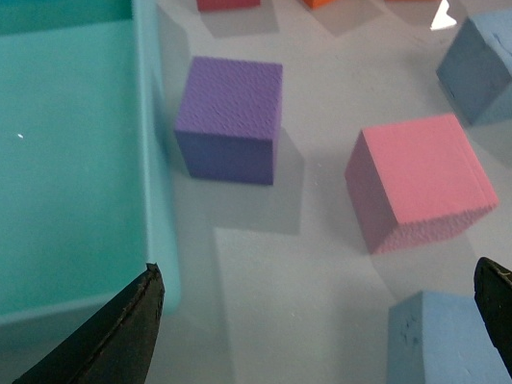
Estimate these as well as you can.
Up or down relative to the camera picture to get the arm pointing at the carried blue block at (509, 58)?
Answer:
up
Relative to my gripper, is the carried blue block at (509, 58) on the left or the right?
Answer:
right
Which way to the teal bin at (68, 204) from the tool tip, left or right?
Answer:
left
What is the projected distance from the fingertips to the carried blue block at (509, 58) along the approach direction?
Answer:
about 19 cm
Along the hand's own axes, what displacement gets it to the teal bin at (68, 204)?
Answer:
left: 15 cm / down: 8 cm / forward: 14 cm
